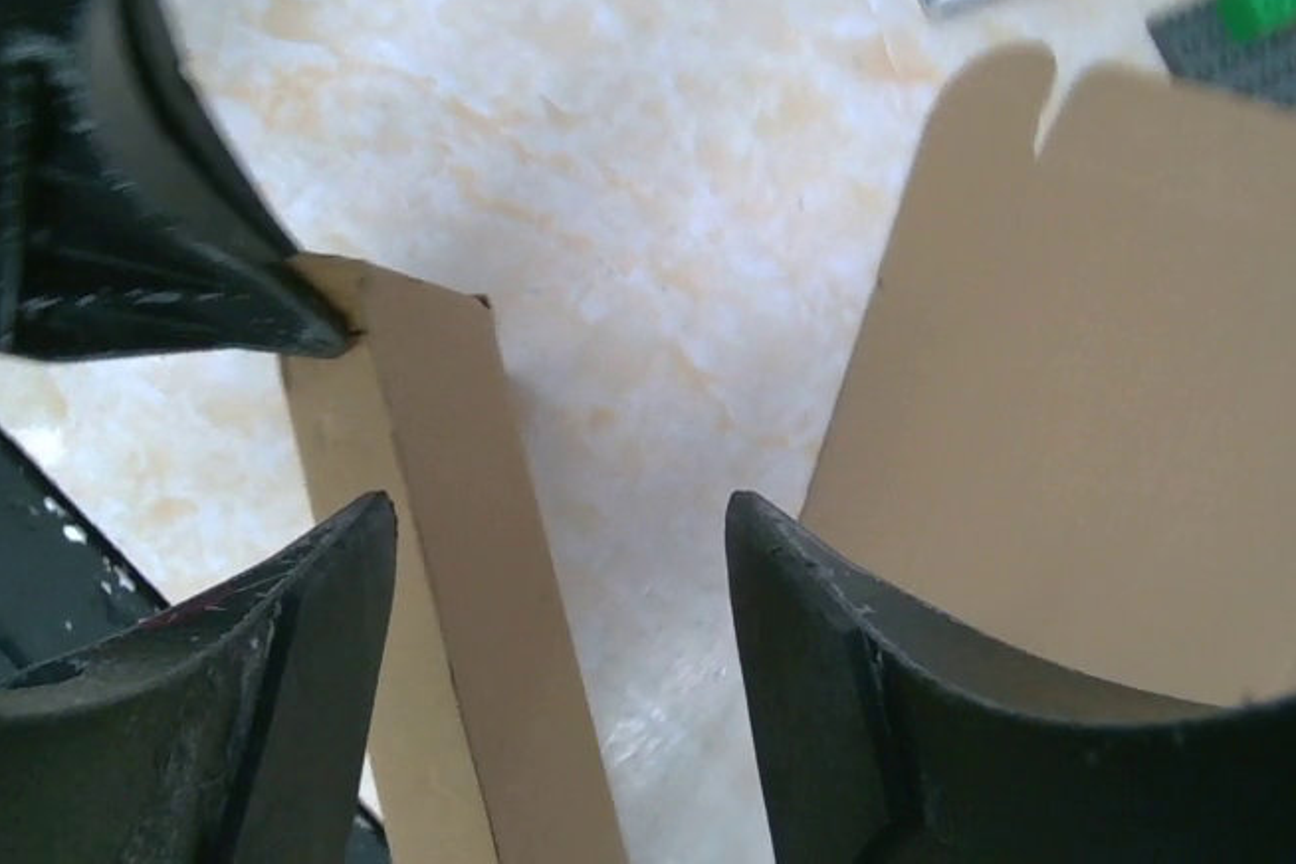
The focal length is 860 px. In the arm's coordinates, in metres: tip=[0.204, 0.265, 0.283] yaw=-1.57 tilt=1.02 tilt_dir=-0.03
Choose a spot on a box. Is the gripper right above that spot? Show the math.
Box: at (1116, 466)
Where the gripper would land: (540, 518)
Gap right in the picture: about 0.290 m
Gap up in the picture: about 0.028 m
Picture right, in the arm's axes = (cos(yaw), sin(yaw)) = (cos(-1.57), sin(-1.57)) = (0.001, -1.000)
Picture up, in the arm's axes = (-sin(yaw), cos(yaw)) = (1.000, 0.001)
Move = gap right * picture right + gap up * picture up = 0.290 * (0.001, -1.000) + 0.028 * (1.000, 0.001) = (0.028, -0.290) m
Target = tip + move = (0.204, 0.265) + (0.028, -0.290) = (0.232, -0.025) m
Length of the move = sqrt(0.028^2 + (-0.290)^2) = 0.291 m
Lined up (within 0.02 m)? 0.291 >= 0.02, so no
